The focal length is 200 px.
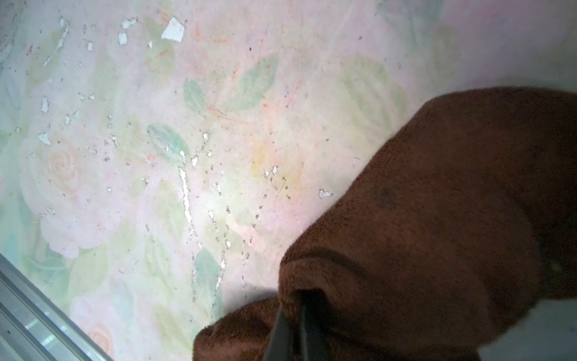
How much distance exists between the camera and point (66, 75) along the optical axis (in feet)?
0.510

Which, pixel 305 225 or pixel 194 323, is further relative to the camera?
pixel 194 323

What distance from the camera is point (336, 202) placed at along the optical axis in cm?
10.3

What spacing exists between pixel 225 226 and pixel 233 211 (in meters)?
0.011

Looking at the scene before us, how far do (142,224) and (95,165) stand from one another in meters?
0.059

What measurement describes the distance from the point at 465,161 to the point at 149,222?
179 mm

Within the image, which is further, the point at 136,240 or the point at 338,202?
the point at 136,240

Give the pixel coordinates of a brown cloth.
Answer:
(437,218)

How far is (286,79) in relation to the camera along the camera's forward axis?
0.354ft

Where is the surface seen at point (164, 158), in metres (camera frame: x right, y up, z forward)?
(-0.082, 0.017, 0.133)

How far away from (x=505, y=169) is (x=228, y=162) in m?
0.125

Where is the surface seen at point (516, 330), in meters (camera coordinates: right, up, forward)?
(0.098, -0.058, 0.087)

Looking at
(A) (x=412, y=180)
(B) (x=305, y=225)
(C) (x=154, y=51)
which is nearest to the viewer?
(A) (x=412, y=180)

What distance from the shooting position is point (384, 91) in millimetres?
95

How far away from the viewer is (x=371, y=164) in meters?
0.095

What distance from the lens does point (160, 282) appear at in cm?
14.1

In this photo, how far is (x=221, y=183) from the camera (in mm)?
123

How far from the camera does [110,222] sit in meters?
0.151
